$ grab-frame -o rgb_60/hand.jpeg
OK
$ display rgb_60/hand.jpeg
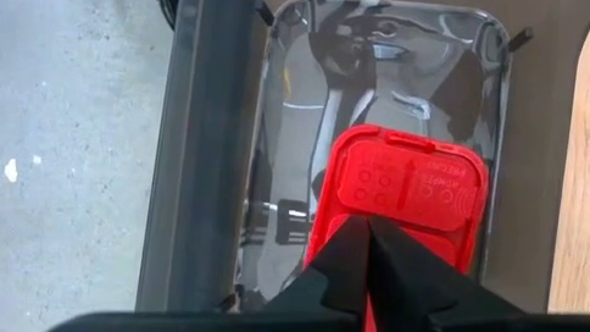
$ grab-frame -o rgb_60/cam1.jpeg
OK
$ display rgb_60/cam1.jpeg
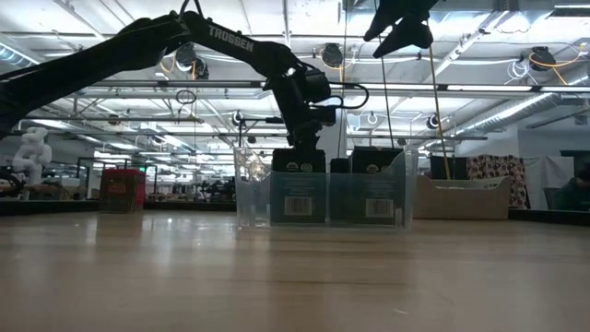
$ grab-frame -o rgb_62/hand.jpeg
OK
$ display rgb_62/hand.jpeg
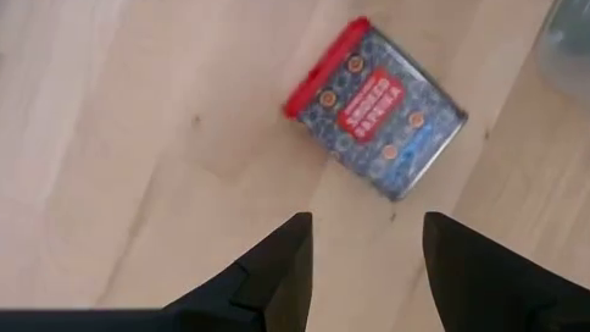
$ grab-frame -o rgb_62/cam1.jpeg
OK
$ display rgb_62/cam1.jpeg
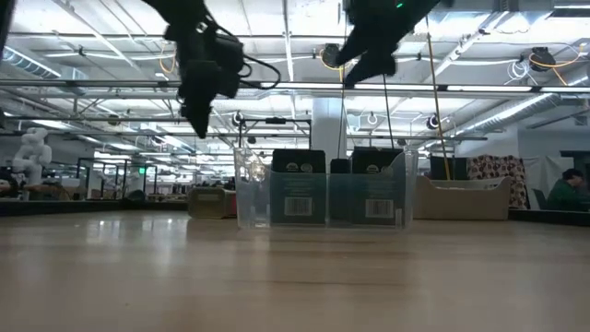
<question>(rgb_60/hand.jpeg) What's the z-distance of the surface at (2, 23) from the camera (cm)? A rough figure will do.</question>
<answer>It's about 121 centimeters away.</answer>
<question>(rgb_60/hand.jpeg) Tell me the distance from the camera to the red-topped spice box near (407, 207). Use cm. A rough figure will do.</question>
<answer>Its depth is about 11 centimeters.</answer>
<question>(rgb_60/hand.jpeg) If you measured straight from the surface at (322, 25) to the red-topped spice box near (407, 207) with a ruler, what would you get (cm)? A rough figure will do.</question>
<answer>About 13 centimeters.</answer>
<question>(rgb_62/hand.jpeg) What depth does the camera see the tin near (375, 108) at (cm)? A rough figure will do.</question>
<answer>Maybe 21 centimeters.</answer>
